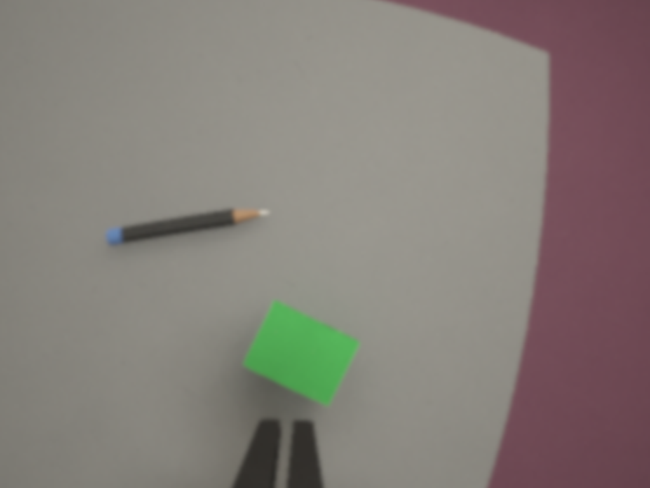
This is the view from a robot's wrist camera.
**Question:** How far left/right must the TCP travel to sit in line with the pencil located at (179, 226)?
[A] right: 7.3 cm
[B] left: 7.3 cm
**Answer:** [B] left: 7.3 cm

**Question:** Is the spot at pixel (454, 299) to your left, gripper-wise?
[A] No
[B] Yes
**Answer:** [A] No

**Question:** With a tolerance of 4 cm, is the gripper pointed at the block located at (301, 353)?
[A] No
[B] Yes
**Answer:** [B] Yes

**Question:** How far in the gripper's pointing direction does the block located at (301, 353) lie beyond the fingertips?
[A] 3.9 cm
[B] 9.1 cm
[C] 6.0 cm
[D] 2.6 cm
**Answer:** [B] 9.1 cm

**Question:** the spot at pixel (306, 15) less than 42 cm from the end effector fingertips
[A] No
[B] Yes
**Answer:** [B] Yes

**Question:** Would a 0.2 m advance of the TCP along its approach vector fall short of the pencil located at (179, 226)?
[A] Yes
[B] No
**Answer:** [B] No

